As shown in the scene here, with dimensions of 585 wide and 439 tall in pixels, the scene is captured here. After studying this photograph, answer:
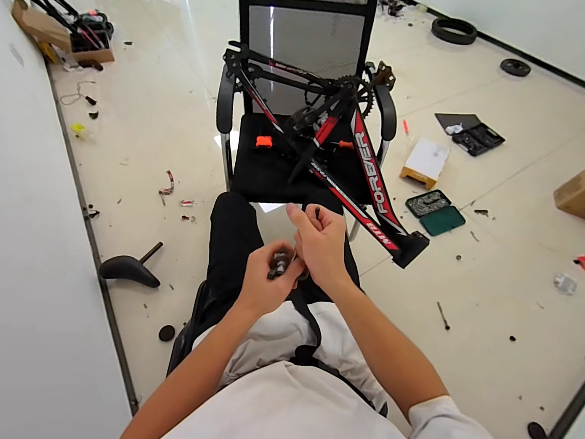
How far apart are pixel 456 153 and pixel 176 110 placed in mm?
1780

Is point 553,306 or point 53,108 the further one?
point 53,108

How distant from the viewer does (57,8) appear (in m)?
1.759

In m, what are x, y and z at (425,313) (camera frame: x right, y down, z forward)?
(0.584, 0.412, 1.105)

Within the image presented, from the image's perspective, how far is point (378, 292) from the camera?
1.181 metres

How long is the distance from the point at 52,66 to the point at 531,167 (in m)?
3.326

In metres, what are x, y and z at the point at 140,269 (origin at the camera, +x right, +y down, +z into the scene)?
(-0.599, 0.195, 0.993)

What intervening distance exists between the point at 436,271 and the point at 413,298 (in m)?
0.160

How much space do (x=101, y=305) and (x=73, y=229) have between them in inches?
12.59

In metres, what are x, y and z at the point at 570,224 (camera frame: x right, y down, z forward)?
(1.484, 0.028, 1.341)

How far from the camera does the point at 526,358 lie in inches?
38.65

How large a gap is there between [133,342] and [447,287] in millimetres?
1307

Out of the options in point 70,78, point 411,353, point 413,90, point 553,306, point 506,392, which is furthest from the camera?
point 413,90

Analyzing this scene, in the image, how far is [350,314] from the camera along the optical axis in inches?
13.78

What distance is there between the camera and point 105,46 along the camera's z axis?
191.9cm

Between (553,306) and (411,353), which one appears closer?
(411,353)

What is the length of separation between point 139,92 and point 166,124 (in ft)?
1.520

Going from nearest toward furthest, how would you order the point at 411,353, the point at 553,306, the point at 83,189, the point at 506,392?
1. the point at 411,353
2. the point at 506,392
3. the point at 553,306
4. the point at 83,189

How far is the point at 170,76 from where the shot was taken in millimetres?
1841

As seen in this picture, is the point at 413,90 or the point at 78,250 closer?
the point at 78,250

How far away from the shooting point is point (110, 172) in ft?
4.361

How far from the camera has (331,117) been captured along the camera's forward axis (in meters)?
0.777

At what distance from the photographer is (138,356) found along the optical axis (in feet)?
3.000
